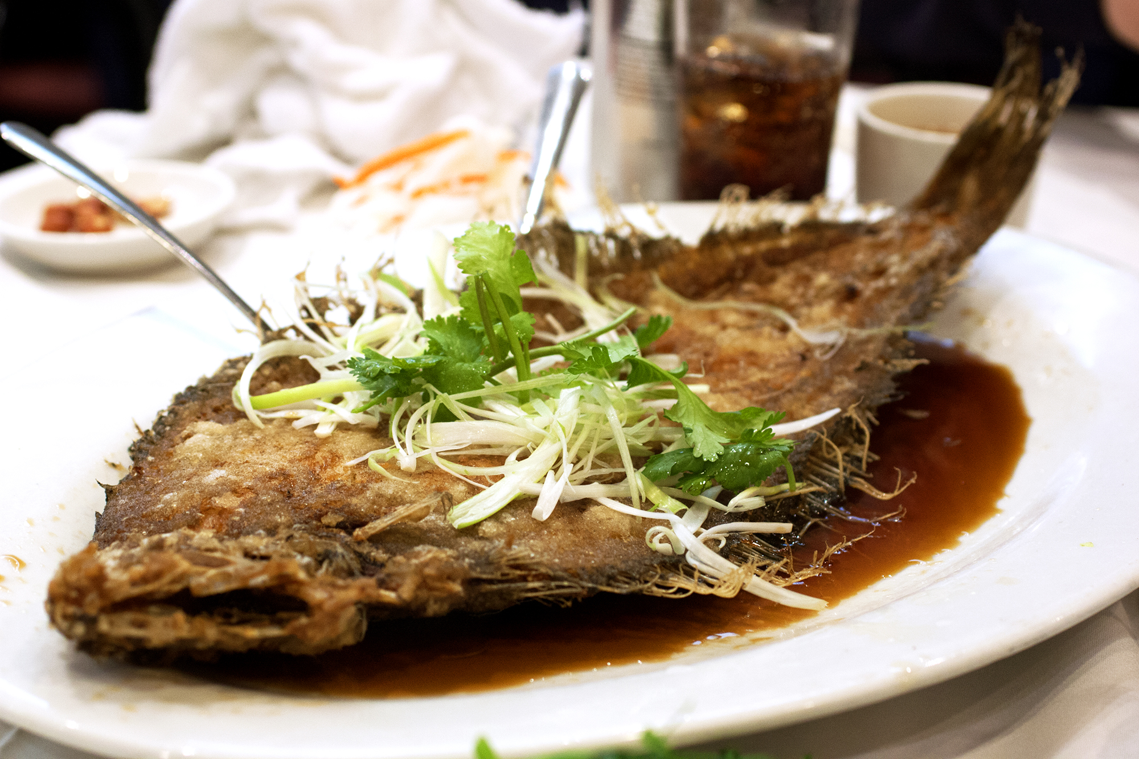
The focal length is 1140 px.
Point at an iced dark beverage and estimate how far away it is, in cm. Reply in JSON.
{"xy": [757, 114], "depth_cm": 44.9}
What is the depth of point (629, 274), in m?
0.385
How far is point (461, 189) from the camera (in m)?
0.473
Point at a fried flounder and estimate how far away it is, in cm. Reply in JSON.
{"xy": [397, 544], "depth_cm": 28.0}
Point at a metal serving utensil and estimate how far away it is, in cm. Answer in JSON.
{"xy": [552, 131], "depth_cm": 42.7}
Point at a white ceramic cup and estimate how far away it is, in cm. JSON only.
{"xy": [914, 139], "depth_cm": 44.2}
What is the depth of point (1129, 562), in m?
0.271
